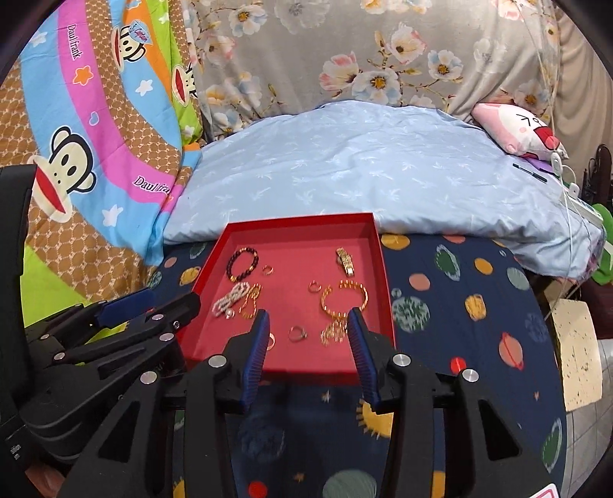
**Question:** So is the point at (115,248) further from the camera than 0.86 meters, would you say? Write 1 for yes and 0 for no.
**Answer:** 0

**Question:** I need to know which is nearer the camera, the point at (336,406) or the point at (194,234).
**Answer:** the point at (336,406)

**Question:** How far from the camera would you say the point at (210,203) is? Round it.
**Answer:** 0.46 meters

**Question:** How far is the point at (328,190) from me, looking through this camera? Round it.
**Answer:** 0.44 meters

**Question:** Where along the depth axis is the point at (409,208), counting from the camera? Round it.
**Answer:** 0.36 meters

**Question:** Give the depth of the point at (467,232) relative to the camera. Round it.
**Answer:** 0.34 meters

